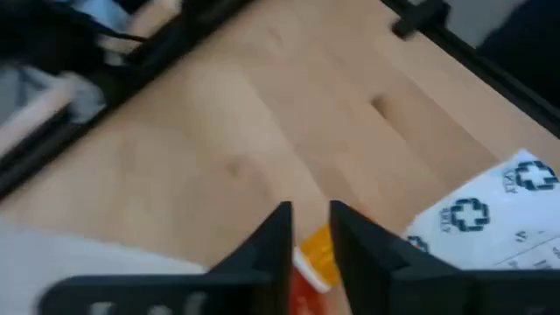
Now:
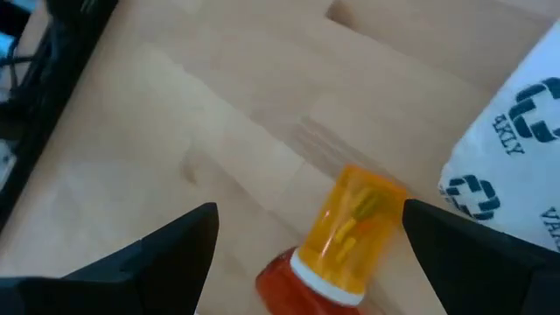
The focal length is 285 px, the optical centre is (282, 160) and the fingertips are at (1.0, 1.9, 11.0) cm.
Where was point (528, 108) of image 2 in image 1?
[459, 210]
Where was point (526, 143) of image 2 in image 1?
[453, 228]
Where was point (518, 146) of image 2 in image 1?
[449, 229]
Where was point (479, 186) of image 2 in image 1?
[422, 244]
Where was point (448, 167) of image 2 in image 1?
[409, 228]
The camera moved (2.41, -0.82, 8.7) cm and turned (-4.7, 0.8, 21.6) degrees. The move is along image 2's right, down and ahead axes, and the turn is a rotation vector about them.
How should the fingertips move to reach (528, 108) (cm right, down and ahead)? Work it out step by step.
In image 1: (459, 210)
Lens distortion: small
Without the rotation = (459, 210) rotated by (4.7, -0.8, -21.6) degrees = (455, 119)
Parallax in x = 455 - 528 = -73 px
Pixels from centre = 455 - 282 = 173 px
Depth = (focal length · move right - pixels from centre · move ahead) / parallax = (285 · 2.41 - 173 · 8.7) / (-73) = (686.85 - 1505.1) / (-73) = -818.25 / (-73) = 11.2 cm
Right of the camera = (x - centre x) · depth / focal length = (528 - 282) · 11.2 / 285 = 9.7 cm
Down from the camera = (y - centre y) · depth / focal length = (108 - 160) · 11.2 / 285 = -2.0 cm
From the fingertips = (right, down, depth) - fingertips = (9.7, -2.0, 11.2) - (1.0, 1.9, 11.0) = (8.7, -3.9, 0.2) cm
Is that point where the fingertips would close? no
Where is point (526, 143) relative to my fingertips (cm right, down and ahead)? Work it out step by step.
In image 1: (453, 228)
Lens distortion: small
Without the rotation = (453, 228) rotated by (4.7, -0.8, -21.6) degrees = (455, 138)
Parallax in x = 455 - 526 = -71 px
Pixels from centre = 455 - 282 = 173 px
Depth = (focal length · move right - pixels from centre · move ahead) / parallax = (285 · 2.41 - 173 · 8.7) / (-71) = (686.85 - 1505.1) / (-71) = -818.25 / (-71) = 11.5 cm
Right of the camera ≈ 10.0 cm
Down from the camera ≈ -0.7 cm
From the fingertips = (right, down, depth) - fingertips = (10.0, -0.7, 11.5) - (1.0, 1.9, 11.0) = (9.0, -2.6, 0.5) cm
Is that point where the fingertips would close? no
